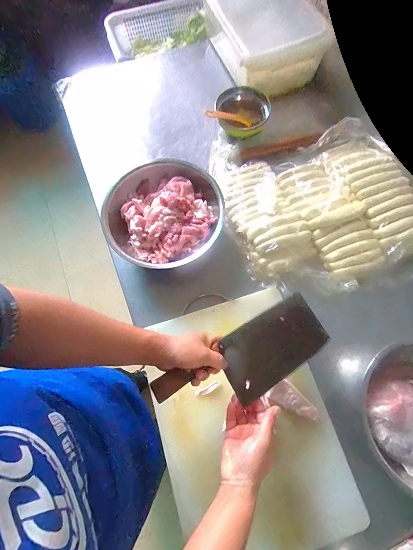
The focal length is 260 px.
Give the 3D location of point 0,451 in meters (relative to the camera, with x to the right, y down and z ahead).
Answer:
(-0.128, 0.110, 0.168)

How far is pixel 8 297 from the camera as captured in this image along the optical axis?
0.262 metres

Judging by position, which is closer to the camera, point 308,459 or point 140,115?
point 308,459

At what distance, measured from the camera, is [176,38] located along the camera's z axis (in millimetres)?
1092

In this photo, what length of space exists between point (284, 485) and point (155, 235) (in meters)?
0.558

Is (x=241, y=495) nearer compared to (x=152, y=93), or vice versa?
(x=241, y=495)

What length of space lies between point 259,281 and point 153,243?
0.819 feet

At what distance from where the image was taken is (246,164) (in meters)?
0.648

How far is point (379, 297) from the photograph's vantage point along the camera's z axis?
55.4 centimetres

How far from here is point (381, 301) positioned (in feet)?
1.815

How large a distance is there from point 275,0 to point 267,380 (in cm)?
94.4

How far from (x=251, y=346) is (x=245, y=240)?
9.68 inches

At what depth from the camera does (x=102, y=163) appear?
1169 mm

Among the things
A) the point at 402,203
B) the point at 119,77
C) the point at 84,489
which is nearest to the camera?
the point at 84,489

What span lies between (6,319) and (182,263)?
1.009 ft

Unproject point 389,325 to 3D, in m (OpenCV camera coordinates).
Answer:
(0.399, 0.110, 0.541)

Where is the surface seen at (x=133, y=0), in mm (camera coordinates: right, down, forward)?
(-399, -1517, 1409)

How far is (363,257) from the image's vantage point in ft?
1.797

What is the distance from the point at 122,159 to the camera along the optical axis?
1202 mm

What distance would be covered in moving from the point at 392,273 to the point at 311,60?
594mm

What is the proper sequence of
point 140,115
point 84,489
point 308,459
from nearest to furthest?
point 84,489 < point 308,459 < point 140,115

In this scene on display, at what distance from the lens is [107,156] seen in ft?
3.781

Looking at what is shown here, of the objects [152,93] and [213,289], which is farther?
[152,93]
